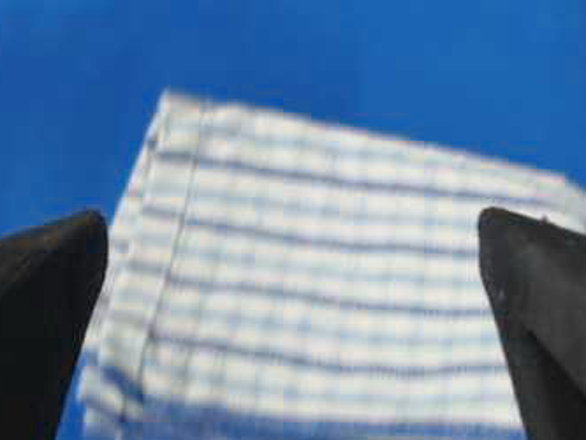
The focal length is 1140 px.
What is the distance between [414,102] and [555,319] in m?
0.37

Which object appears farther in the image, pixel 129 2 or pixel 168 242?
pixel 129 2

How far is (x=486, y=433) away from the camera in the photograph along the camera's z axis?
37.3cm

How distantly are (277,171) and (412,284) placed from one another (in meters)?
0.07

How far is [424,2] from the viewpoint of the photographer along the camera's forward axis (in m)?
0.53

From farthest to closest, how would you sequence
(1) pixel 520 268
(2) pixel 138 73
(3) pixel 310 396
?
(2) pixel 138 73 → (3) pixel 310 396 → (1) pixel 520 268

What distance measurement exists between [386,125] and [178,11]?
11.3cm

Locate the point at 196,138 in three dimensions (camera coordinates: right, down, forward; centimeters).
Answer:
(-3.7, -3.1, 43.8)

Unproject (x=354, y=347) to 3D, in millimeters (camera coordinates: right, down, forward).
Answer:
(21, 43, 392)

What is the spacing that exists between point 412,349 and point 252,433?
2.43 inches

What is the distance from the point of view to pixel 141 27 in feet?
1.67

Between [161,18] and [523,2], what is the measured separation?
0.560 feet

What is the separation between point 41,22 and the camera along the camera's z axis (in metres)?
0.51

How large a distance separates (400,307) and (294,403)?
0.05m

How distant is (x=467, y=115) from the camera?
48.6 cm

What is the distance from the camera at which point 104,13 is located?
0.51 m

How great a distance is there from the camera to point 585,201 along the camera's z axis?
436 millimetres

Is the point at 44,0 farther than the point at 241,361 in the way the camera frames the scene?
Yes

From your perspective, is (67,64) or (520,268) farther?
(67,64)

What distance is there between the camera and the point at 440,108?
1.599 feet

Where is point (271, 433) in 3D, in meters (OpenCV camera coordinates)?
(-0.007, 0.069, 0.372)

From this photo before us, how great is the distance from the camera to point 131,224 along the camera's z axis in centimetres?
42.3

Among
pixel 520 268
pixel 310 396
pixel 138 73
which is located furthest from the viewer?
pixel 138 73
